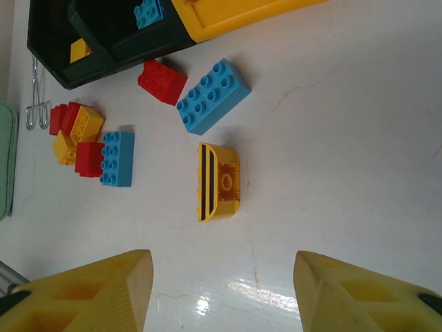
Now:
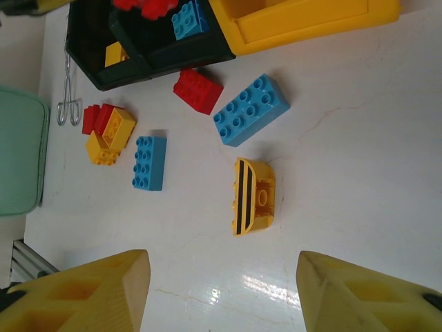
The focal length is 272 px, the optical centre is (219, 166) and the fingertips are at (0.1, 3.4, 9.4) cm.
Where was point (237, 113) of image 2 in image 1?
[199, 100]
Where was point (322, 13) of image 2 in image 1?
out of view
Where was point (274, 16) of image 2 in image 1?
out of view
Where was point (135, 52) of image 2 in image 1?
[96, 44]
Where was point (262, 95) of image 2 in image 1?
[221, 78]
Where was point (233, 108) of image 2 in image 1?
[195, 94]
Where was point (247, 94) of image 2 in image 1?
[208, 79]
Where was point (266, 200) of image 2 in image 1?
[230, 184]
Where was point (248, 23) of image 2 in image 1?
[203, 6]
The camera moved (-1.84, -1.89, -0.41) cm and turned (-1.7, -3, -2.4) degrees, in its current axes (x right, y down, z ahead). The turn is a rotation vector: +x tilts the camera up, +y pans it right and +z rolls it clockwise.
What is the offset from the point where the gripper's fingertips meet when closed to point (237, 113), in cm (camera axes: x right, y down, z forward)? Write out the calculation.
Match in image 1: (199, 100)
Lens distortion: small
Corrected for the turn = (199, 100) rotated by (1.7, 3, 2.4) degrees = (216, 91)
Shift in y = 91 − 113 = -22 px
Pixels from centre = 91 − 166 = -75 px
Depth = (focal length × move down − pixels from centre × move ahead) / shift = (272 × (-1.89) − (-75) × (-0.41)) / (-22) = (-514.08 − 30.75) / (-22) = -544.83 / (-22) = 24.8 cm
Right of the camera = (x − centre x) × depth / focal length = (237 − 219) × 24.8 / 272 = 1.6 cm
Down from the camera = (y − centre y) × depth / focal length = (113 − 166) × 24.8 / 272 = -4.8 cm
From the fingertips = (right, down, depth) − fingertips = (1.6, -4.8, 24.8) − (0.1, 3.4, 9.4) = (1.5, -8.2, 15.4) cm
Would the fingertips close on that exact spot? no
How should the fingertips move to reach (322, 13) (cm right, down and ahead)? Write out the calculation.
Match in image 1: out of view, so can't triangulate
Depth by eye ≈ 17.7 cm
Right of the camera = (x − centre x) × depth / focal length = (322 − 219) × 17.7 / 272 = 6.7 cm
Down from the camera = (y − centre y) × depth / focal length = (13 − 166) × 17.7 / 272 = -10.0 cm
From the fingertips = (right, down, depth) − fingertips = (6.7, -10.0, 17.7) − (0.1, 3.4, 9.4) = (6.6, -13.4, 8.3) cm
Would the fingertips close on that exact spot? no
